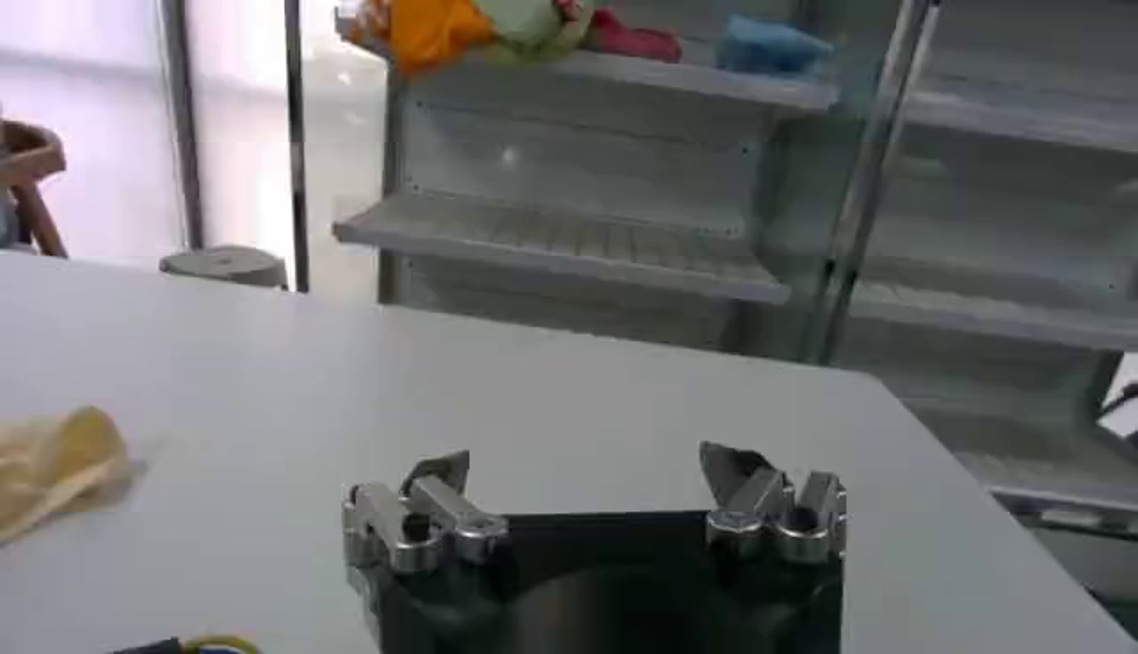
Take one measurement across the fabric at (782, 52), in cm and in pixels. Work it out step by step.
Physical size ~ 16.9 cm
Edges: (723, 41), (819, 59)
Size in the image = sqrt((819 - 723)**2 + (59 - 41)**2) = 98 px
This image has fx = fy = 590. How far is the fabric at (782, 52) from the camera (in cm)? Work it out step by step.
Distance from the camera = focal length * physical size / size in the image = 590 * 16.9 / 98 = 101.7 cm
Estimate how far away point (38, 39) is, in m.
1.619
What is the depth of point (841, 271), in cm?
100.7
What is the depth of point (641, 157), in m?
1.394
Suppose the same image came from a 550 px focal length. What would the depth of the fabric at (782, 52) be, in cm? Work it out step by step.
Distance from the camera = focal length * physical size / size in the image = 550 * 16.9 / 98 = 94.8 cm
